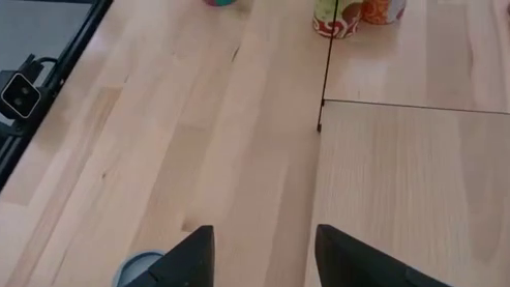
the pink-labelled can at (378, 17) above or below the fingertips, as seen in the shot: above
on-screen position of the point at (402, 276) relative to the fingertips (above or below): below
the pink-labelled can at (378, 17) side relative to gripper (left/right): right
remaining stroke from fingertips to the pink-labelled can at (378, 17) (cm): 38
